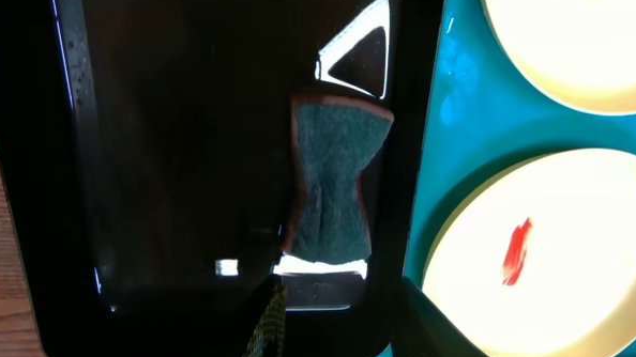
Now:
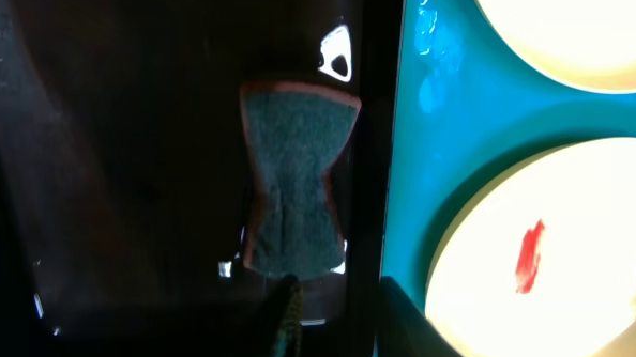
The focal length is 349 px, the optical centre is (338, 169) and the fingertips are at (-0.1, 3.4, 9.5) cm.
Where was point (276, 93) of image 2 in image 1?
[325, 105]
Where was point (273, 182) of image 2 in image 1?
[315, 180]
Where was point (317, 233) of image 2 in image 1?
[350, 226]
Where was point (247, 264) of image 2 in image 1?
[288, 251]
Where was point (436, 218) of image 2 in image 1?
[435, 211]
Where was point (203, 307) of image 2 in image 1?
[243, 288]
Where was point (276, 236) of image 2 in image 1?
[315, 228]
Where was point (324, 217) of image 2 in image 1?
[356, 212]
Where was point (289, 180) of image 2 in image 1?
[331, 180]
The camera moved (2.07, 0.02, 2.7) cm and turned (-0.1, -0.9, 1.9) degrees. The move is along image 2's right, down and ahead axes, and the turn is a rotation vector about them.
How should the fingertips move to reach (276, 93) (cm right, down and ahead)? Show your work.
In image 1: (325, 105)
Lens distortion: small
Without the rotation = (325, 105) rotated by (0.1, 0.9, -1.9) degrees = (328, 105)
Parallax in x = 328 - 276 = 52 px
Pixels from centre = 328 - 338 = -10 px
Depth = (focal length * move right - pixels from centre * move ahead) / parallax = (349 * 2.07 - (-10) * 2.7) / 52 = (722.43 - (-27)) / 52 = 749.43 / 52 = 14.4 cm
Right of the camera = (x - centre x) * depth / focal length = (276 - 338) * 14.4 / 349 = -2.6 cm
Down from the camera = (y - centre y) * depth / focal length = (93 - 169) * 14.4 / 349 = -3.1 cm
From the fingertips = (right, down, depth) - fingertips = (-2.6, -3.1, 14.4) - (-0.1, 3.4, 9.5) = (-2.5, -6.5, 4.9) cm
Would the fingertips close on that exact spot? no
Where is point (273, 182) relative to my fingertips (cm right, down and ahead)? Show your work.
In image 1: (315, 180)
Lens distortion: small
Without the rotation = (315, 180) rotated by (0.1, 0.9, -1.9) degrees = (321, 180)
Parallax in x = 321 - 273 = 48 px
Pixels from centre = 321 - 338 = -17 px
Depth = (focal length * move right - pixels from centre * move ahead) / parallax = (349 * 2.07 - (-17) * 2.7) / 48 = (722.43 - (-45.9)) / 48 = 768.33 / 48 = 16.0 cm
Right of the camera = (x - centre x) * depth / focal length = (273 - 338) * 16.0 / 349 = -3.0 cm
Down from the camera = (y - centre y) * depth / focal length = (182 - 169) * 16.0 / 349 = 0.6 cm
From the fingertips = (right, down, depth) - fingertips = (-3.0, 0.6, 16.0) - (-0.1, 3.4, 9.5) = (-2.9, -2.8, 6.5) cm
Would the fingertips close on that exact spot? no
